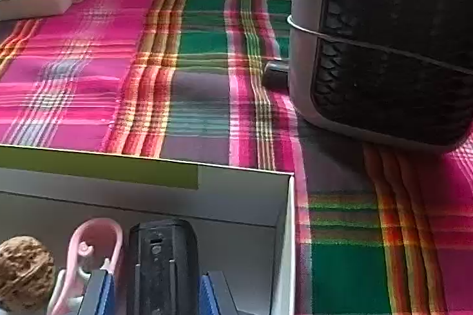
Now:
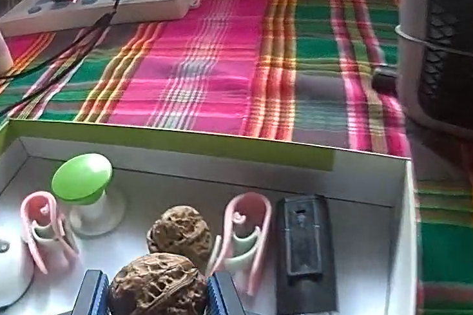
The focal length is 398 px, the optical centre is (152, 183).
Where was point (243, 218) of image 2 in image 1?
[90, 249]
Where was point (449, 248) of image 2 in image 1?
[348, 272]
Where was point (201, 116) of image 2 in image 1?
[64, 123]
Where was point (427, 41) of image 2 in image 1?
[323, 32]
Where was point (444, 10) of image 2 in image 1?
out of view
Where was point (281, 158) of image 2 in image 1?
[140, 176]
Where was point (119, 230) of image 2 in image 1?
out of view
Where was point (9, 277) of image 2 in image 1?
out of view
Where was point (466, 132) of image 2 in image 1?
[371, 134]
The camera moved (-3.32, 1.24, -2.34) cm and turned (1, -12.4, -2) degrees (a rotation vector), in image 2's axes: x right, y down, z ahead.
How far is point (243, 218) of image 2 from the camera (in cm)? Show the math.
Match in image 1: (90, 249)
Lens distortion: small
Without the rotation = (90, 249) rotated by (-1, 12.4, 2) degrees = (174, 255)
Disparity in x = 174 − 243 = -69 px
Pixels from centre = 174 − 152 = 22 px
Depth = (focal length × move right − pixels from centre × move ahead) ÷ disparity = (398 × (-3.32) − 22 × (-2.34)) ÷ (-69) = (-1321.36 − (-51.48)) ÷ (-69) = -1269.88 ÷ (-69) = 18.4 cm
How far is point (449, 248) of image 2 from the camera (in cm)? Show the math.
Match in image 1: (348, 272)
Lens distortion: too large to triangulate
Depth by eye ≈ 15.5 cm
